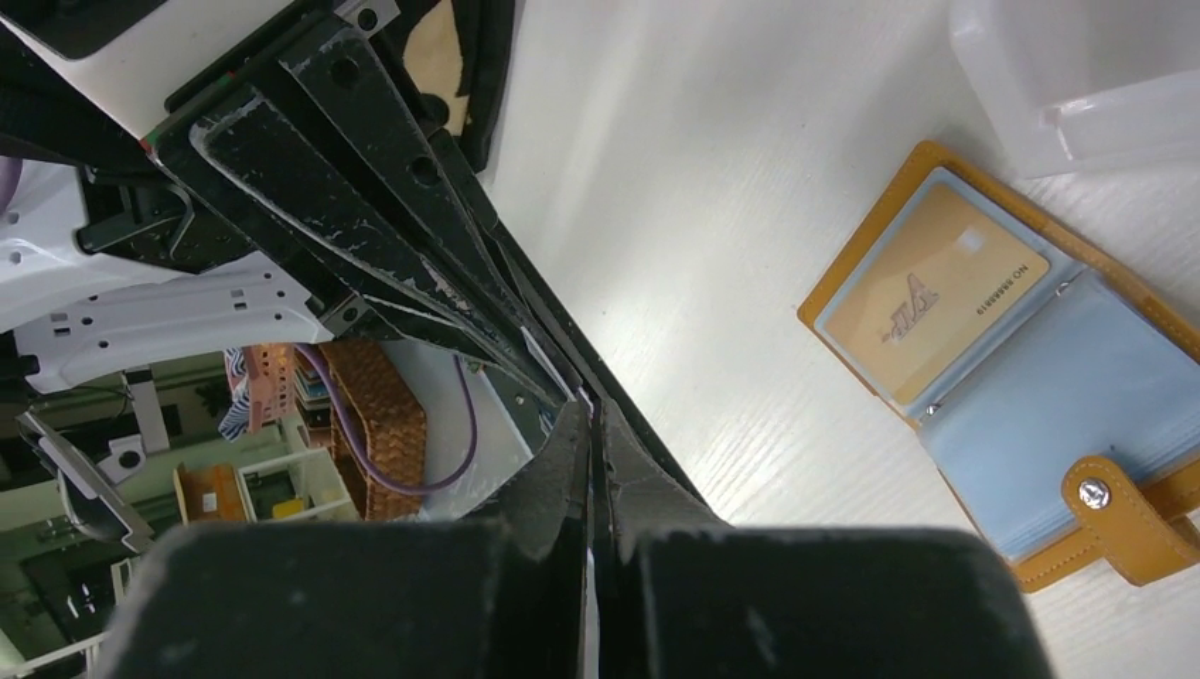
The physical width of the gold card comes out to 5.4 cm.
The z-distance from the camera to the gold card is 24.9 cm.
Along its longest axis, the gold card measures 8.4 cm.
